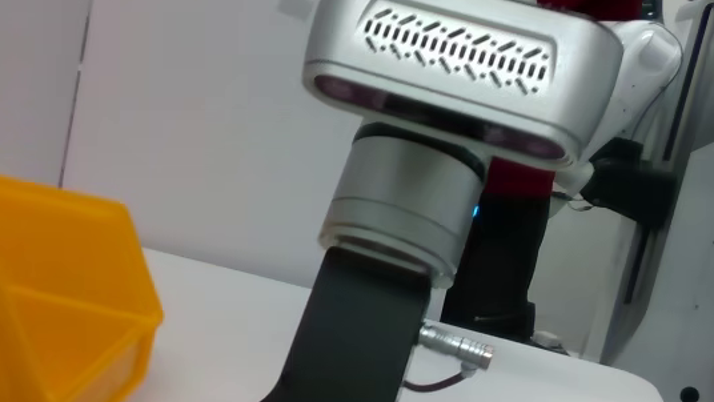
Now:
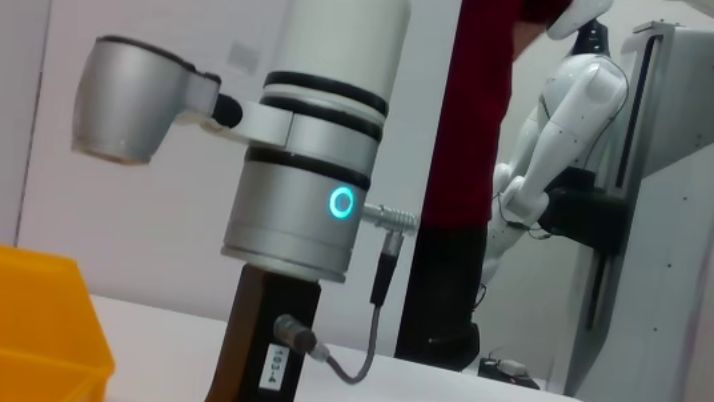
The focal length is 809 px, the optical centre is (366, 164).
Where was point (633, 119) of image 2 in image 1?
[685, 89]
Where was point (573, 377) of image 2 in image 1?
[609, 350]
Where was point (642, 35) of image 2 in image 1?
[699, 2]
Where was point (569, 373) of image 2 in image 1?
[605, 346]
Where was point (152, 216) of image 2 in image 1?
[197, 168]
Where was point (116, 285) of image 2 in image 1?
[159, 237]
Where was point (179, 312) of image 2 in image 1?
[221, 266]
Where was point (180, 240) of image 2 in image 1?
[225, 193]
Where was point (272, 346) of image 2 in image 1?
moved
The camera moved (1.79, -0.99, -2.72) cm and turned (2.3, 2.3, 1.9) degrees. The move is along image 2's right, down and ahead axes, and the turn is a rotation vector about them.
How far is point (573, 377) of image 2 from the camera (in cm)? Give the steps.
Match in image 1: (609, 350)
Lens distortion: small
With the camera's turn undone = (609, 350) rotated by (-2.3, -2.3, -1.9) degrees = (583, 375)
Disparity in x = 583 - 573 = 10 px
Pixels from centre = 583 - 366 = 217 px
Depth = (focal length * move right - pixels from centre * move ahead) / disparity = (809 * 1.79 - 217 * (-2.72)) / 10 = (1448.11 - (-590.24)) / 10 = 2038.35 / 10 = 203.8 cm
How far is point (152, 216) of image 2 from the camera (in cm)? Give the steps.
Match in image 1: (197, 168)
Lens distortion: small
With the camera's turn undone = (197, 168) rotated by (-2.3, -2.3, -1.9) degrees = (163, 207)
Disparity in x = 163 - 152 = 11 px
Pixels from centre = 163 - 366 = -203 px
Depth = (focal length * move right - pixels from centre * move ahead) / disparity = (809 * 1.79 - (-203) * (-2.72)) / 11 = (1448.11 - 552.16) / 11 = 895.95 / 11 = 81.5 cm
